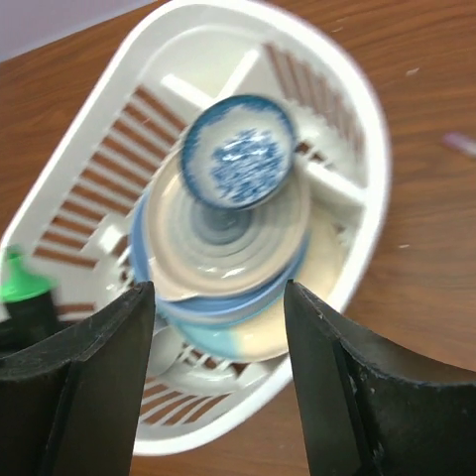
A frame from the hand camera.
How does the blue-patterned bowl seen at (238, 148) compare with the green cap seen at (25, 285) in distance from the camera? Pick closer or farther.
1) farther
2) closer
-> 1)
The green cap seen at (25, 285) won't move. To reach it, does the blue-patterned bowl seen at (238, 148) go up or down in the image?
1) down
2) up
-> 1)
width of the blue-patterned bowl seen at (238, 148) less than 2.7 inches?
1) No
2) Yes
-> 1)
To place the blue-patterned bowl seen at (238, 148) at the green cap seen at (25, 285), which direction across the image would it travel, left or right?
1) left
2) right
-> 1)
